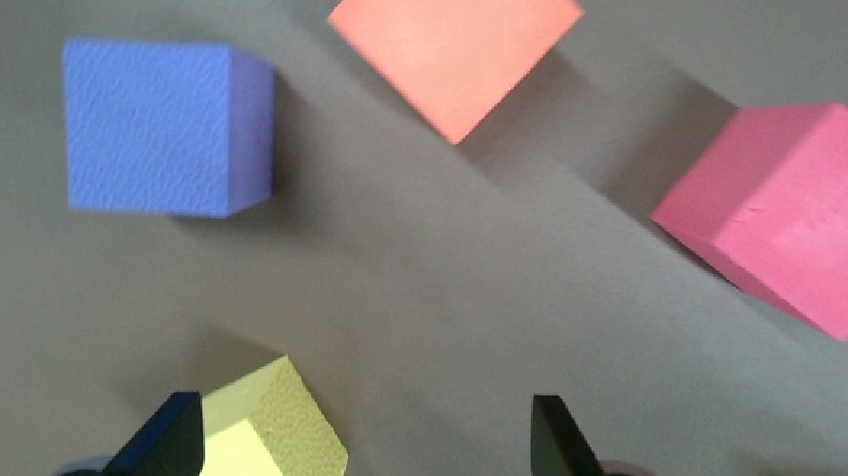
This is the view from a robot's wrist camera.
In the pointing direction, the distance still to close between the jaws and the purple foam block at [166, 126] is 4.3 centimeters.
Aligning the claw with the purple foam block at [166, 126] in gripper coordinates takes 7.4 centimeters to the left and 9.0 centimeters up.
